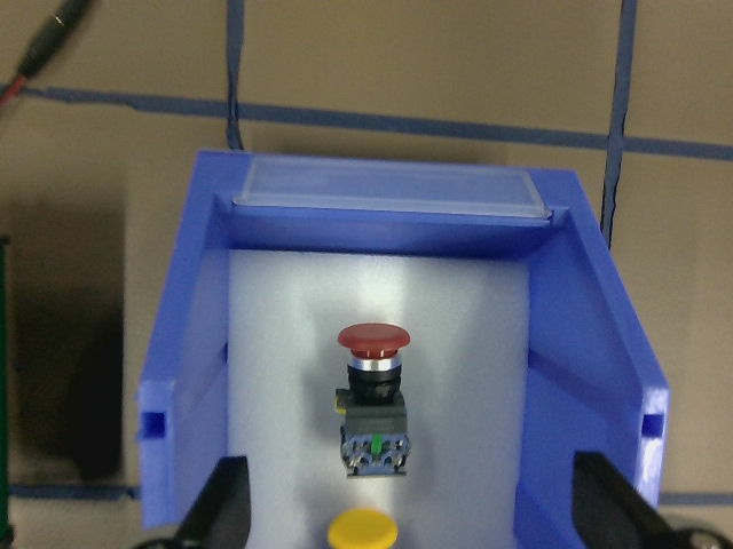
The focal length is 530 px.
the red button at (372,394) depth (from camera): 27.5 centimetres
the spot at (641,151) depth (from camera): 34.2 centimetres
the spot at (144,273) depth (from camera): 32.1 centimetres
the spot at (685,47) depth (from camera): 33.8 centimetres
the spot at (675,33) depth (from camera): 33.7 centimetres
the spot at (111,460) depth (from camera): 33.1 centimetres
